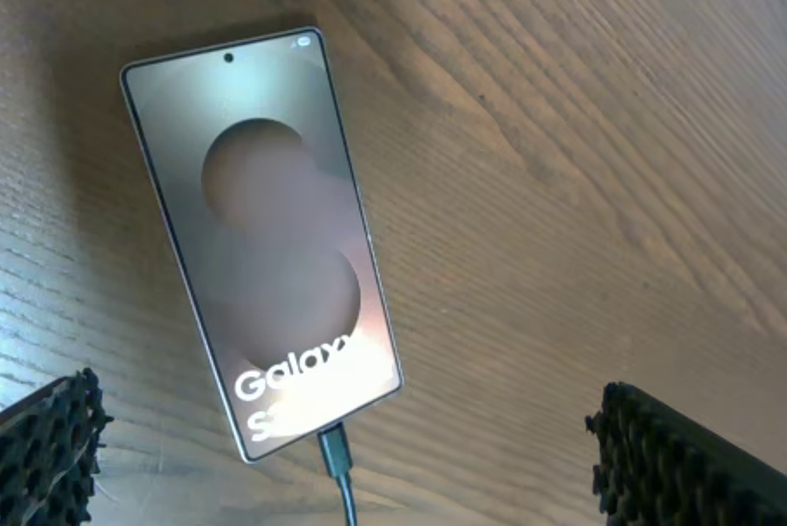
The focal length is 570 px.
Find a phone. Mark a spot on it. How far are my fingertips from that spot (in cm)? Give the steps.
Where the fingertips would meet: at (355, 413), depth ≈ 9.5 cm
Phone: at (236, 115), depth ≈ 20.9 cm
Forward = object depth - fingertip depth = 20.9 - 9.5 = 11.4 cm
Right of the fingertips ≈ -4.5 cm
Down from the fingertips ≈ -7.0 cm
Total distance = √(forward² + right² + down²) = √(11.4² + (-4.5)² + (-7.0)²) = 14.1 cm
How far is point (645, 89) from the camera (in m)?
0.333
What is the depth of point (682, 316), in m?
0.374
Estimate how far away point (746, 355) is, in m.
0.419
